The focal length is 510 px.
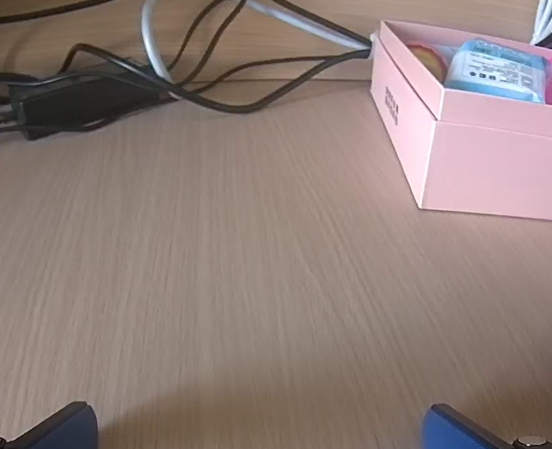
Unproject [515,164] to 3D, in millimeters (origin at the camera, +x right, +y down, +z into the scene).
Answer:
(126, -34, 246)

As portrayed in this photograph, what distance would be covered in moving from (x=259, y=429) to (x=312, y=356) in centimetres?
3.7

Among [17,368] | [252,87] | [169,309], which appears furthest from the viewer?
[252,87]

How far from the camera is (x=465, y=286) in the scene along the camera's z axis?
21.2cm

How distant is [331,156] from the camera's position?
313 mm

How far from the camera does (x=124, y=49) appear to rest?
1.346ft

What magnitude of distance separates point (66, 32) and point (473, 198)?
0.349m

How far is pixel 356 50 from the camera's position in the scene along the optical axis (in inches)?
16.28

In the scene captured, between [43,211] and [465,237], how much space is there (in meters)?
0.221

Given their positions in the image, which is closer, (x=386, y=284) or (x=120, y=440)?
(x=120, y=440)

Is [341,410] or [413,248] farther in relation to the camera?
[413,248]

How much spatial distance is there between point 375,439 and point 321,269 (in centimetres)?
8.7

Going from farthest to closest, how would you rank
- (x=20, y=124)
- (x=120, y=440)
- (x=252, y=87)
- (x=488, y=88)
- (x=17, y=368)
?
(x=252, y=87)
(x=20, y=124)
(x=488, y=88)
(x=17, y=368)
(x=120, y=440)

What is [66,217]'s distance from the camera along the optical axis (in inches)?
9.86

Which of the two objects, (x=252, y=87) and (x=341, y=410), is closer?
(x=341, y=410)

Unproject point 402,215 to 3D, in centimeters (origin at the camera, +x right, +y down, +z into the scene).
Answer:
(6.5, -0.5, 25.8)

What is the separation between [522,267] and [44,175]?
0.901 feet

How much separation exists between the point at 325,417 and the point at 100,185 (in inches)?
7.50

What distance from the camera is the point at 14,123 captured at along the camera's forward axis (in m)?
0.342

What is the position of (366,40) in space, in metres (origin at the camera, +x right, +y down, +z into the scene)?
(0.077, -0.157, 0.407)

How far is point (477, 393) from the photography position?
162 mm

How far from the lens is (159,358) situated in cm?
17.2

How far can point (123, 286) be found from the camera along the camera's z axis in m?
0.205
